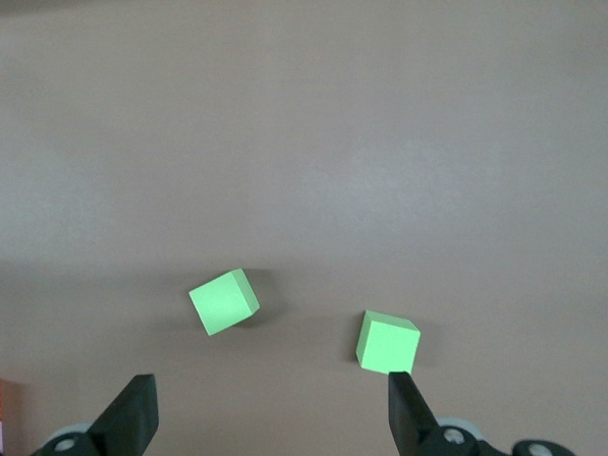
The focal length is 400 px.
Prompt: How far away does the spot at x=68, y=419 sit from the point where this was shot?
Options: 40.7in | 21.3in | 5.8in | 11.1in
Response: 21.3in

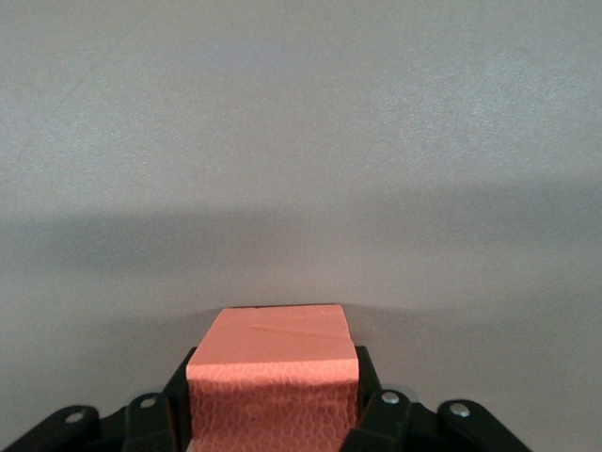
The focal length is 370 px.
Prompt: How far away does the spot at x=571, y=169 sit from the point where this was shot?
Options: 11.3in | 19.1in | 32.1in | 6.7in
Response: 6.7in

